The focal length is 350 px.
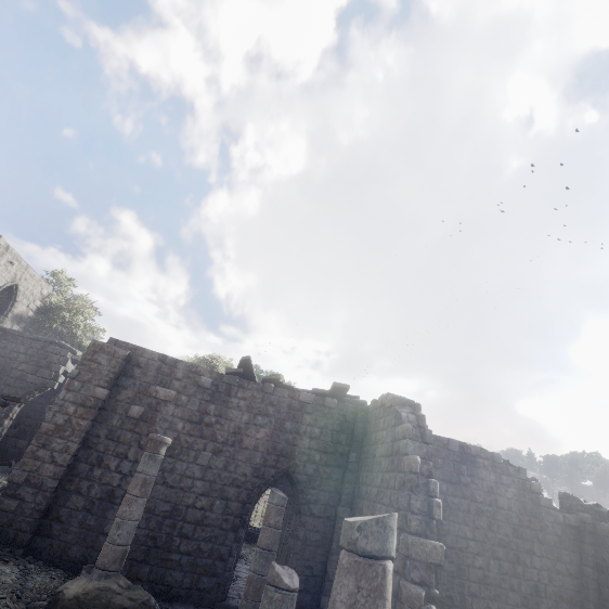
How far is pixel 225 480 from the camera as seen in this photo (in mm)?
11611

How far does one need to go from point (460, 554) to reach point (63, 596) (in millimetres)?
11884

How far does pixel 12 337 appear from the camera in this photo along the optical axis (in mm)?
18850

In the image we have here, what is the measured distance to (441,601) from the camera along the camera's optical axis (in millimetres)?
10966

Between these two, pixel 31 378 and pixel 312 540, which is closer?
pixel 312 540

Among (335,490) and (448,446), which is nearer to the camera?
(335,490)

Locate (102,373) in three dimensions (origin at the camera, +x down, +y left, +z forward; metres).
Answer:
(2.44, 6.87, 12.08)

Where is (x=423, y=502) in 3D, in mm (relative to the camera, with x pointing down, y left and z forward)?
(4596, -2747, 7639)

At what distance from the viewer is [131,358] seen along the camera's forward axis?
504 inches

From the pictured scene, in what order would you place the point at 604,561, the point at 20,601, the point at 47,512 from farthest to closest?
the point at 604,561 > the point at 47,512 > the point at 20,601

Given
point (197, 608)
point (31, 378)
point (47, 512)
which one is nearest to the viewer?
point (197, 608)

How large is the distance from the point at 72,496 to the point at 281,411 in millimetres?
6923

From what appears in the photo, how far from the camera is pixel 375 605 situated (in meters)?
2.70

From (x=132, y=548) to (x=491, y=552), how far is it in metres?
12.2

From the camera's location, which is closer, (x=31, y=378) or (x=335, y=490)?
(x=335, y=490)

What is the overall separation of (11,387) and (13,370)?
898 mm

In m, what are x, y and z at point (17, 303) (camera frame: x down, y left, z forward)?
(0.13, 17.88, 22.62)

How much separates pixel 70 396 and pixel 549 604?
18.1 metres

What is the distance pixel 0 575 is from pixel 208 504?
503cm

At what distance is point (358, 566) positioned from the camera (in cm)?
285

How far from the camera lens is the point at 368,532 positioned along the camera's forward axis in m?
2.96

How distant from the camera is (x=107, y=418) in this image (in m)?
11.8

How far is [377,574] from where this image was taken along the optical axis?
280 centimetres
